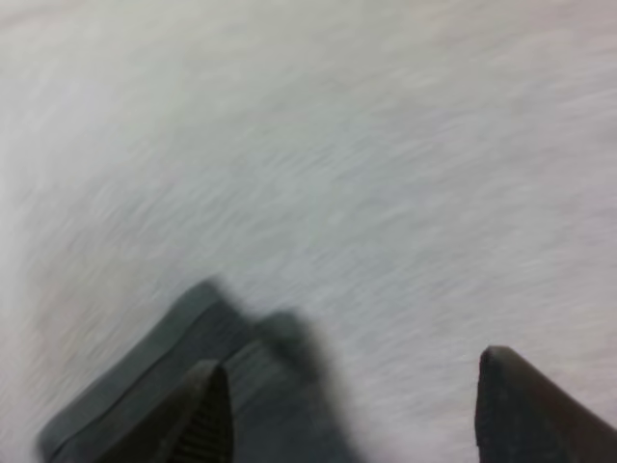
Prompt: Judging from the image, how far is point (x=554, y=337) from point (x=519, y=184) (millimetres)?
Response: 96 millimetres

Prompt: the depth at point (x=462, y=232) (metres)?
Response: 0.366 metres

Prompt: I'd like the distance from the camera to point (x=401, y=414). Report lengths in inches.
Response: 13.3 inches

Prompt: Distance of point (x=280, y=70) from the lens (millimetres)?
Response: 395 millimetres

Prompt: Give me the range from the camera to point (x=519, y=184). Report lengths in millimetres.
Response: 373 millimetres

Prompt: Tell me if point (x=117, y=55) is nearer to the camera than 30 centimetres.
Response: No

